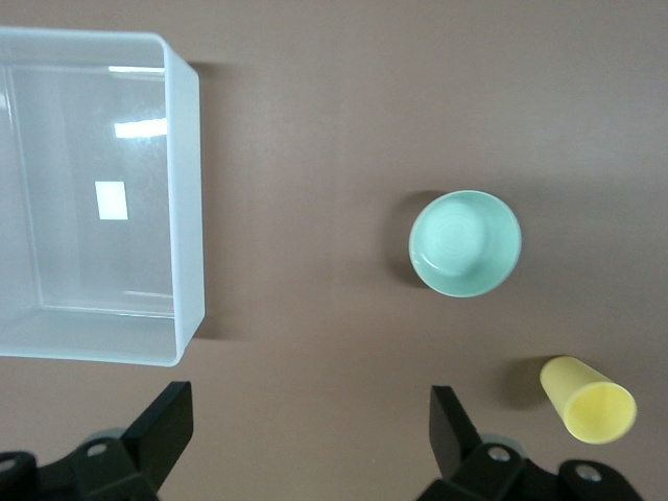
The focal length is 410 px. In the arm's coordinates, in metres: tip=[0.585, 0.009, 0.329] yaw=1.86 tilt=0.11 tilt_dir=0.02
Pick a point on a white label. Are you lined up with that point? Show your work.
White label: pixel (112, 208)
Spot straight below the gripper: (336, 251)
Offset right in the picture: about -0.271 m
Offset up in the picture: about 0.059 m
Picture right, in the arm's axes = (cos(yaw), sin(yaw)) = (cos(1.86), sin(1.86)) = (-0.285, 0.958)
Picture up, in the arm's axes = (-sin(yaw), cos(yaw)) = (-0.958, -0.285)
Move = offset right * picture right + offset up * picture up = -0.271 * (-0.285, 0.958) + 0.059 * (-0.958, -0.285) = (0.021, -0.276) m
Target = tip + move = (0.585, 0.009) + (0.021, -0.276) = (0.606, -0.267) m
Distance to move = sqrt(0.021^2 + (-0.276)^2) = 0.277 m
Lined up (within 0.02 m)? 0.277 >= 0.02, so no
